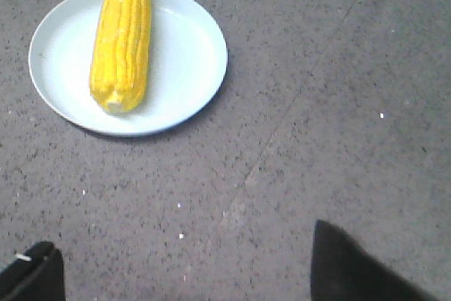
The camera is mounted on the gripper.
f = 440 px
Q: In the camera's view, would moving the gripper a little to the right bring it sideways nearer to the corn?
A: No
Q: In the unaltered camera image, is the corn to the right or left of the gripper?
A: Left
